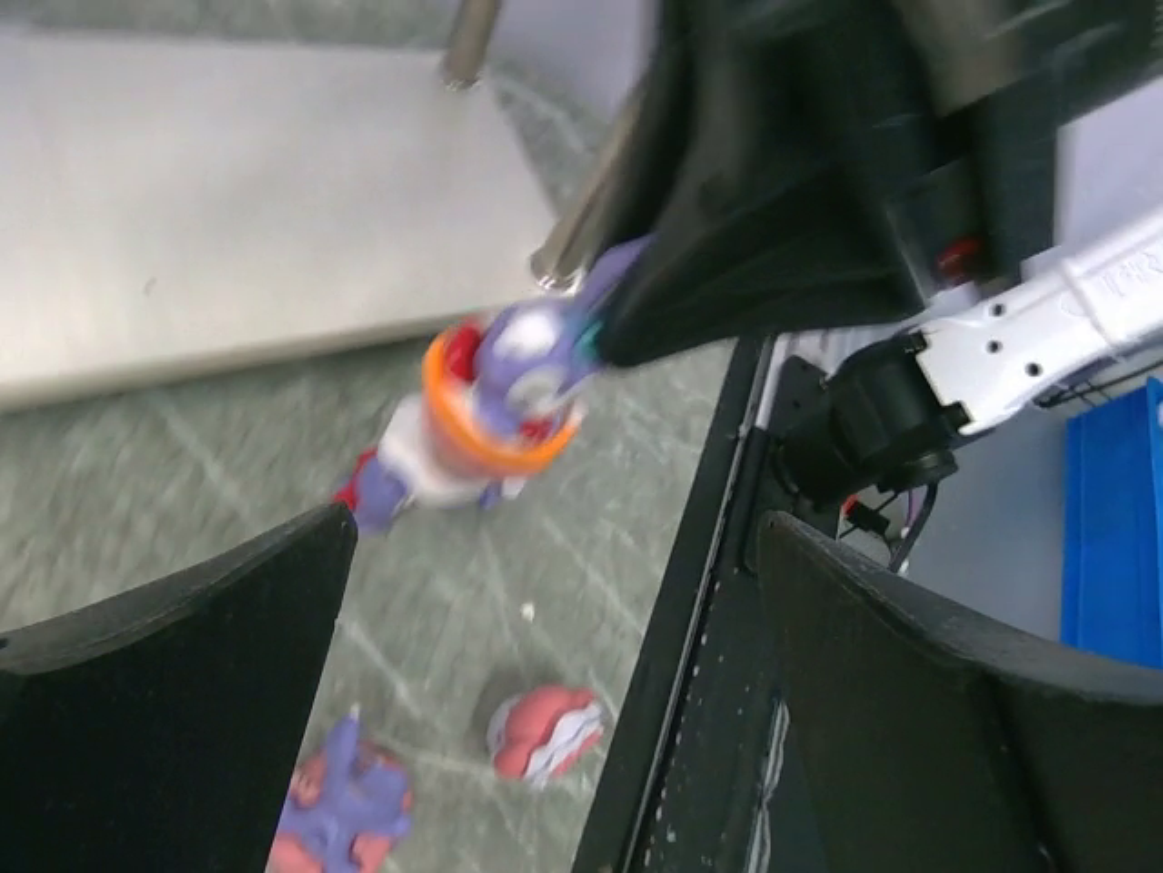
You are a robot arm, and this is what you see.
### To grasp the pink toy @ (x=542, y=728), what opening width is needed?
~5.5 cm

